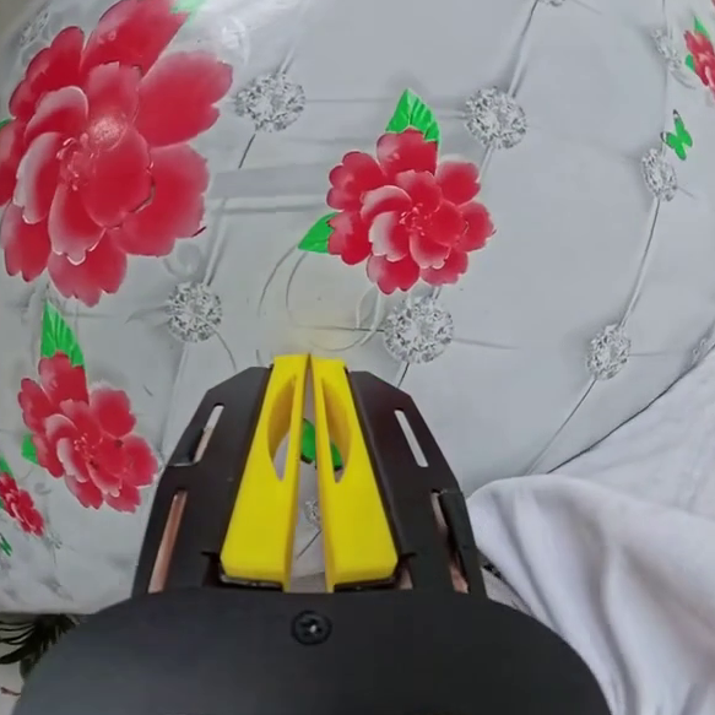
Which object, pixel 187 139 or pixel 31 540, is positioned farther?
pixel 31 540

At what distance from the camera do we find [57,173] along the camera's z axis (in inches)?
6.25

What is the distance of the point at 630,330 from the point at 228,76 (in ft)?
0.978

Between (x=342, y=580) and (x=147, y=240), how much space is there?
205 mm

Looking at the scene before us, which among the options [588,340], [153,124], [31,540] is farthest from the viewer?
[31,540]

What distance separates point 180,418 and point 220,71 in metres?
0.221

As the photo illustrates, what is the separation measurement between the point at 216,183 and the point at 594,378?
0.870ft

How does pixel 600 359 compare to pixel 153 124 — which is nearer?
pixel 153 124

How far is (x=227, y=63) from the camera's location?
0.148 m

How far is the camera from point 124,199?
16.8 cm

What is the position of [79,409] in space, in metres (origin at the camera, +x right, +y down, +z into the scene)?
(-0.214, 0.040, 0.211)

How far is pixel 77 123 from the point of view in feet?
0.491

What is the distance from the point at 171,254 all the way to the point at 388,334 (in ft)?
0.447

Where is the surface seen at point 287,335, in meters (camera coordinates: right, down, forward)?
(-0.040, -0.013, 0.195)

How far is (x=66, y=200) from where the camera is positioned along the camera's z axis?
0.165 m

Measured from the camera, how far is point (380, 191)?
0.569 ft

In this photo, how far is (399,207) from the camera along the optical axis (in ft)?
0.578

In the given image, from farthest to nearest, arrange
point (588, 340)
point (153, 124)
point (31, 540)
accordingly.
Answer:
point (31, 540) > point (588, 340) > point (153, 124)

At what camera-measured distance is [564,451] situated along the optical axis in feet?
0.728

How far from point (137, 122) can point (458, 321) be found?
0.751ft

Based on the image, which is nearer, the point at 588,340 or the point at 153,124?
the point at 153,124

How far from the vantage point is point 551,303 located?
0.190 meters

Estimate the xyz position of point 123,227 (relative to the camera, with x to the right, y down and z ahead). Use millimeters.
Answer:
(-143, -82, 173)
